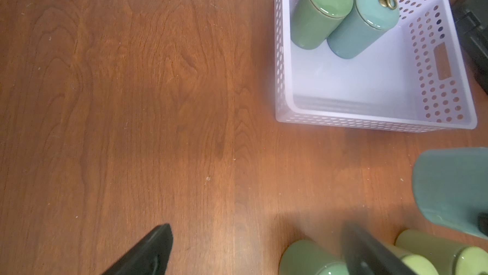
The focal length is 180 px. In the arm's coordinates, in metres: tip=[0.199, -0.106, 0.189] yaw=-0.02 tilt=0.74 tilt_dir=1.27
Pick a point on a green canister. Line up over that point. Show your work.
Green canister: at (324, 5)
Going straight down, the gripper lands at: (227, 192)
Gap right in the picture ≈ 0.124 m
Gap up in the picture ≈ 0.249 m
Picture right, in the arm's axes = (cos(yaw), sin(yaw)) = (cos(-0.02), sin(-0.02)) = (1.000, -0.020)
Picture up, in the arm's axes = (-sin(yaw), cos(yaw)) = (0.020, 1.000)
Move = gap right × picture right + gap up × picture up = 0.124 × (1.000, -0.020) + 0.249 × (0.020, 1.000) = (0.129, 0.247) m
Goal = tip + move = (0.199, -0.106) + (0.129, 0.247) = (0.328, 0.141) m
Length of the move = √(0.129² + 0.247²) = 0.279 m
Lined up already (within 0.02 m)? 0.279 ≥ 0.02, so no
